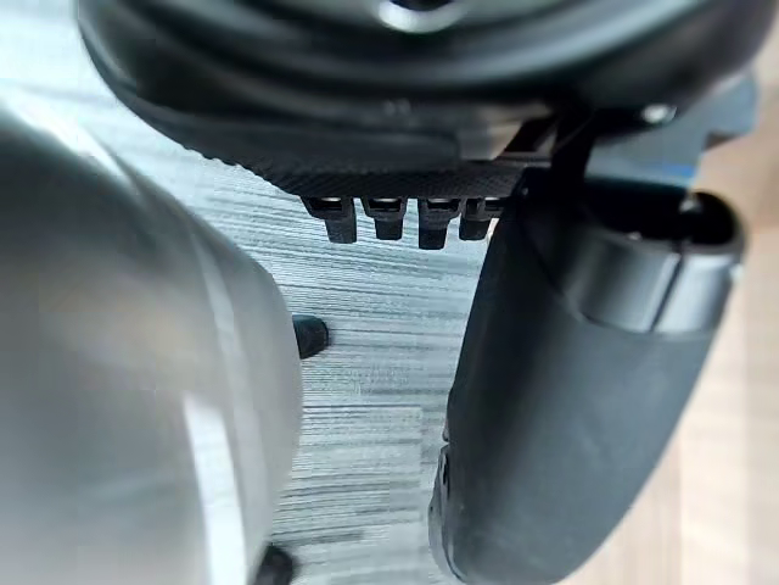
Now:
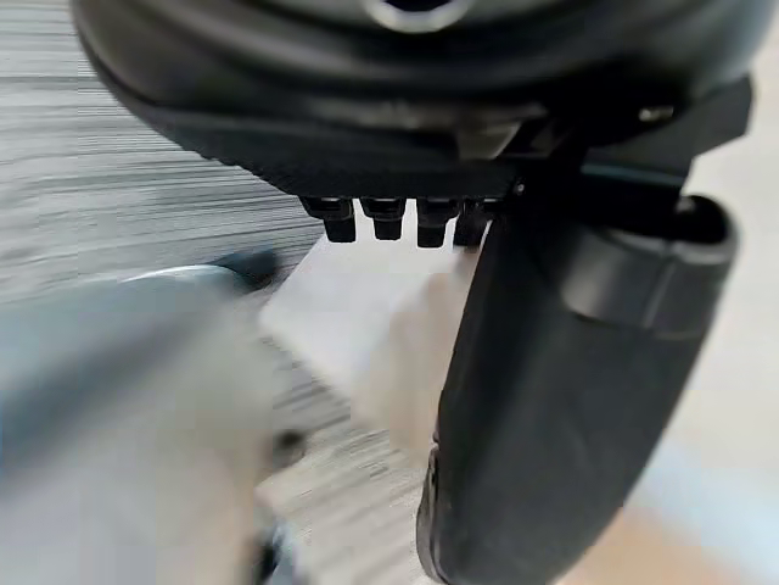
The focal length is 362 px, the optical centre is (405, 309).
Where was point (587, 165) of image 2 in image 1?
on the gripper
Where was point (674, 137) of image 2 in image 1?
on the gripper
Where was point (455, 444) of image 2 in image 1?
on the gripper
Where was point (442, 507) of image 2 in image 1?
on the gripper
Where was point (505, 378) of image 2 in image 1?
on the gripper
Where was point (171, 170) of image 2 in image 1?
[263, 212]
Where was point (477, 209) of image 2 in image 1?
on the gripper
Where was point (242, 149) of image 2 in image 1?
on the gripper
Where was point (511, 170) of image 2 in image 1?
on the gripper
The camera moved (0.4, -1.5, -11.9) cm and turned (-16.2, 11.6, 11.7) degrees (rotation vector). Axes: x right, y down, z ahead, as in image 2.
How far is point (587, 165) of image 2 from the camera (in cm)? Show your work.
Same point in image 1: it moves with the camera, so can't triangulate
Depth by eye ≈ 4.7 cm
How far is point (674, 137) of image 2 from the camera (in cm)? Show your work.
Same point in image 1: it moves with the camera, so can't triangulate
Depth by eye ≈ 4.4 cm
